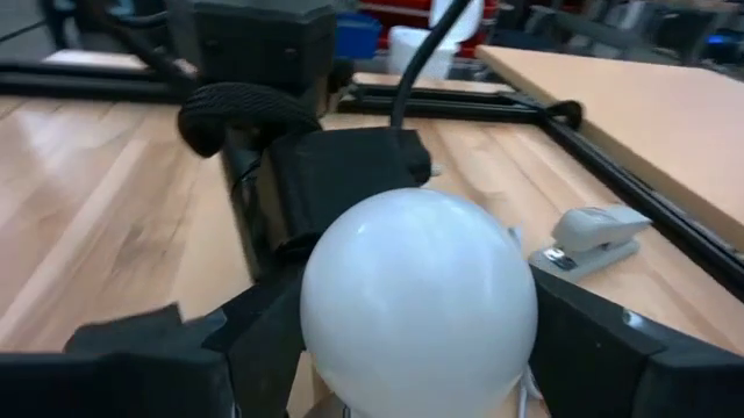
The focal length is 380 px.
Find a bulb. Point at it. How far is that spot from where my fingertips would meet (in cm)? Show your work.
Where the fingertips would meet: at (408, 273), depth ≈ 10.9 cm
Bulb: at (420, 303), depth ≈ 7.6 cm
Ahead = object depth − fingertip depth = 7.6 − 10.9 = -3.3 cm
Right of the fingertips ≈ -0.1 cm
Down from the fingertips ≈ 0.1 cm
Distance = √(ahead² + right² + down²) = √((-3.3)² + (-0.1)² + 0.1²) = 3.3 cm
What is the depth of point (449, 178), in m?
0.405
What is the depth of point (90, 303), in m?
0.228
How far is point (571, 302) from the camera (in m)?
0.077
